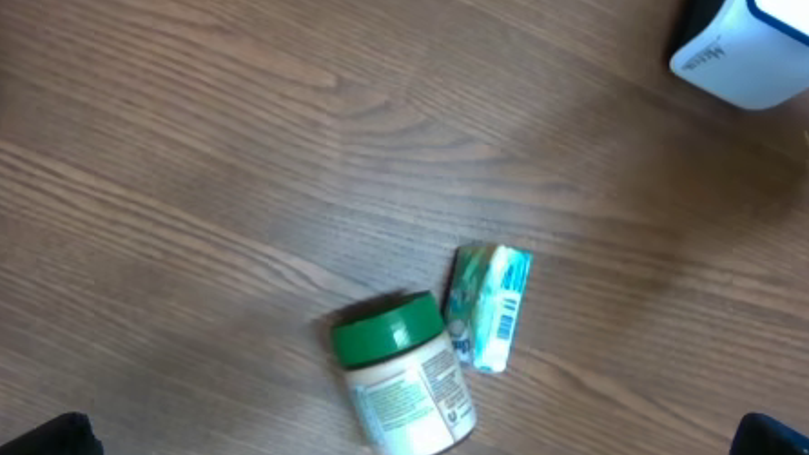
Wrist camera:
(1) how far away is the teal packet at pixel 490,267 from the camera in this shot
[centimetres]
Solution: Approximately 35.5 centimetres
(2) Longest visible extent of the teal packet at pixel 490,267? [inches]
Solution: Approximately 2.9 inches
